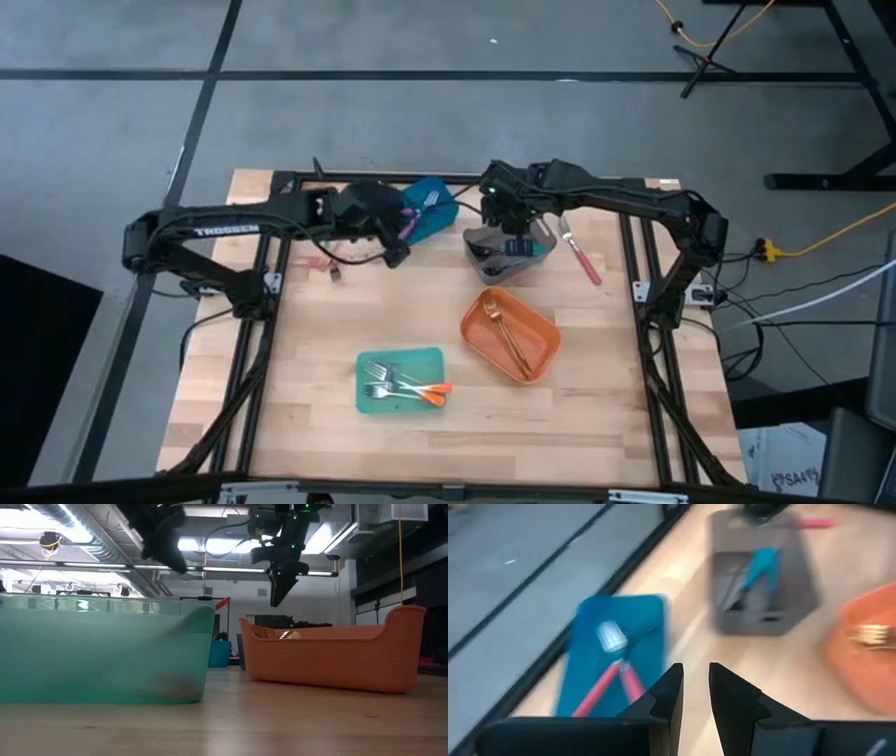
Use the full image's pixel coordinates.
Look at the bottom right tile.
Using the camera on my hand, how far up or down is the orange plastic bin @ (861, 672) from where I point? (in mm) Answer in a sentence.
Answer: Aligning the fingers with the orange plastic bin @ (861, 672), as seen in the wrist camera, takes a vertical move of 78 millimetres down.
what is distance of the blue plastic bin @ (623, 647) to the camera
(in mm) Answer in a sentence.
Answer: The blue plastic bin @ (623, 647) lies at roughly 347 millimetres from the camera.
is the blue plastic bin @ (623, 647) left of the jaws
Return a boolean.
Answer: True
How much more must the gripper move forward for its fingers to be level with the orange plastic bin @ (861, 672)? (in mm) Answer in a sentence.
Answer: Ignoring sideways offset, the orange plastic bin @ (861, 672) is ahead of the fingertips along the tool axis by 133 millimetres.
